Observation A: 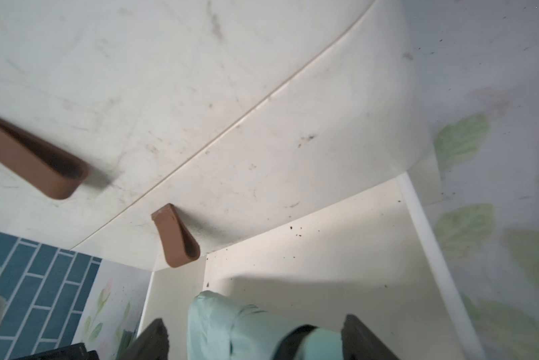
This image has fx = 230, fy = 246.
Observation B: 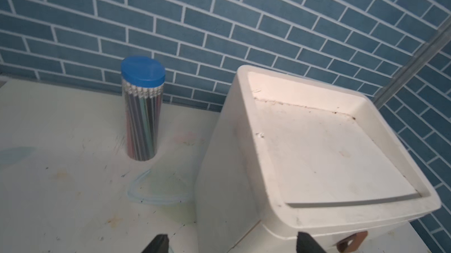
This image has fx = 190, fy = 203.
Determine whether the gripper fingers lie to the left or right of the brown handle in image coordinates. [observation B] left
